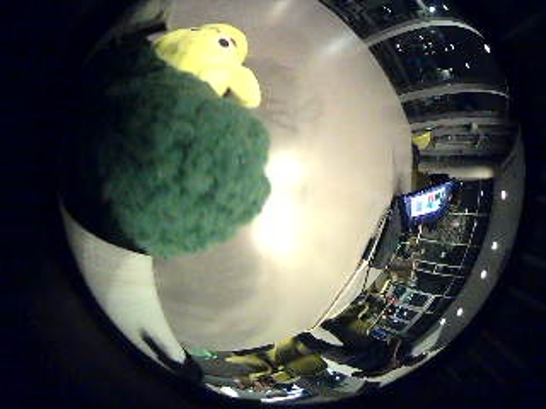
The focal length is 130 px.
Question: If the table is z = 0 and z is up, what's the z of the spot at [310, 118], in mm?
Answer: Approximately 0 mm

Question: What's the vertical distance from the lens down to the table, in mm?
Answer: Approximately 121 mm

